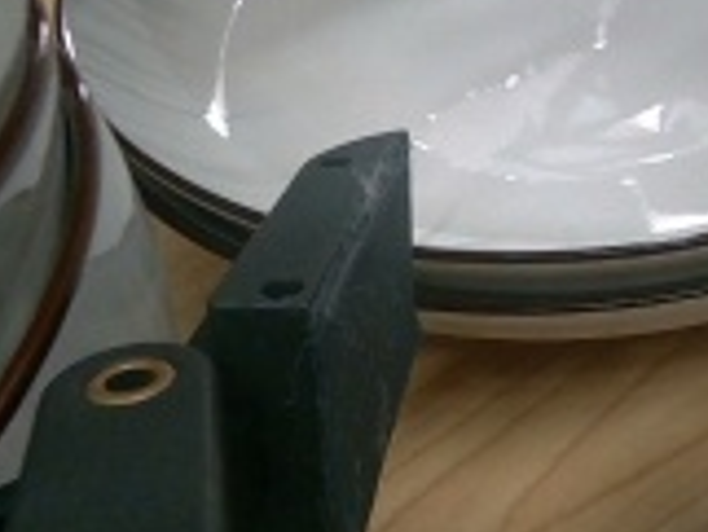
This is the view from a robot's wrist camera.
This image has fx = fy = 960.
Is the spot at pixel <230, 406> nearer the camera than the spot at pixel <622, 441>, or is it the reverse?
the spot at pixel <230, 406>
What depth would a depth sensor at the camera report for the spot at pixel <600, 485>? (in cm) Roughly is fine.
13 centimetres
Which is further off, the spot at pixel <516, 419> or the spot at pixel <279, 257>?
the spot at pixel <516, 419>
Distance of the spot at pixel <389, 178> from camera < 6 centimetres? (yes/no)
no
Find the depth of the spot at pixel <582, 252>. (in cm) Roughly is fine.
11 centimetres
